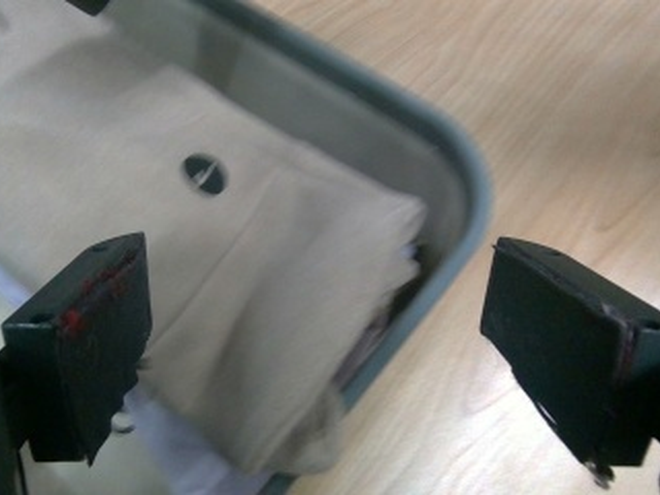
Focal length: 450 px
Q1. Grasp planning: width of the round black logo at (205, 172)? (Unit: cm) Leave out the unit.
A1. 1.5

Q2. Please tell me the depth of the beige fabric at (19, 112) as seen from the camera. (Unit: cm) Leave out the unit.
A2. 14.1

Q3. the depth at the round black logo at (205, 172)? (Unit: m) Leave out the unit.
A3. 0.146

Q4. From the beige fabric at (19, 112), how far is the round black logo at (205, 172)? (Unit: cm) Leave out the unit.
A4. 6.1

